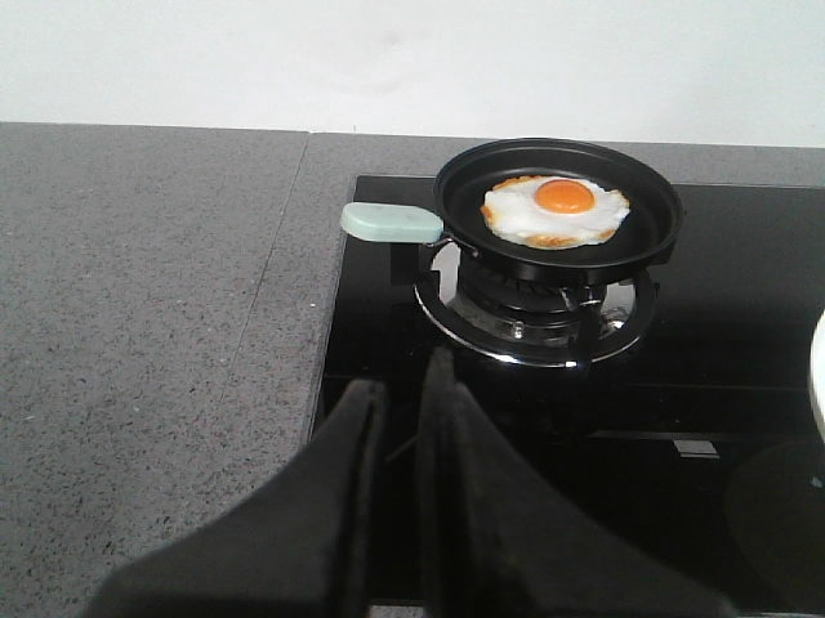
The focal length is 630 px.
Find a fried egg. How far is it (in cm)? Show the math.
Location: (534, 211)
Edge pixels: (482, 213), (628, 213)
Apparent size = 628 − 482 = 146 px
Real size ≈ 10.1 cm
Distance from the camera = focal length × real size / apparent size = 630 × 10.1 / 146 = 43.6 cm
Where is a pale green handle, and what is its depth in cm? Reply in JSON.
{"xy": [365, 219], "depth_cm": 34.5}
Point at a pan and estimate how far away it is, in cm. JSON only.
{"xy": [642, 241], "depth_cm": 41.5}
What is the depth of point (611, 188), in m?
0.469
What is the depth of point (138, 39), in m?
0.641
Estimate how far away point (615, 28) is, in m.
0.625
